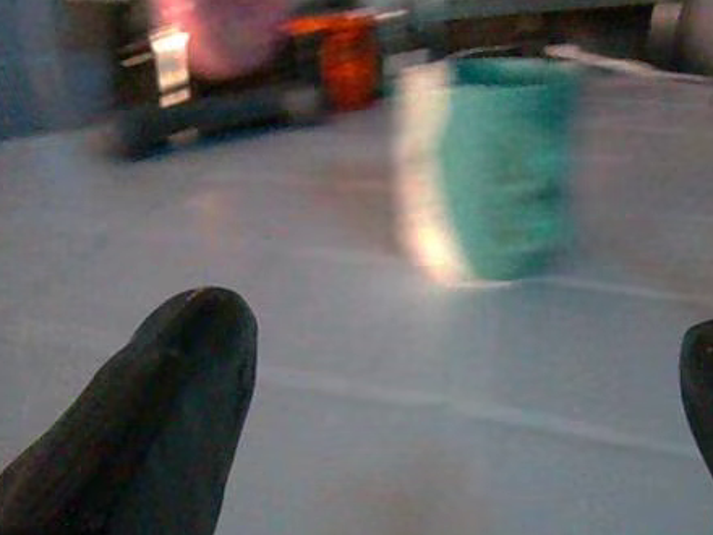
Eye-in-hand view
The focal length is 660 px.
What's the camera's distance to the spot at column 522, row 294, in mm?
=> The camera is 306 mm from the spot at column 522, row 294.
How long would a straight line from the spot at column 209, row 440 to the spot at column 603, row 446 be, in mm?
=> roughly 166 mm
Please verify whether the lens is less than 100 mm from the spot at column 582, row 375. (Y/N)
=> N
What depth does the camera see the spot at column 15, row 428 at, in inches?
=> Approximately 9.8 in.
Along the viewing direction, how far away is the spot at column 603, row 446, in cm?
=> Maybe 21.0 cm.
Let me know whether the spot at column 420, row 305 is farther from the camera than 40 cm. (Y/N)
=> N
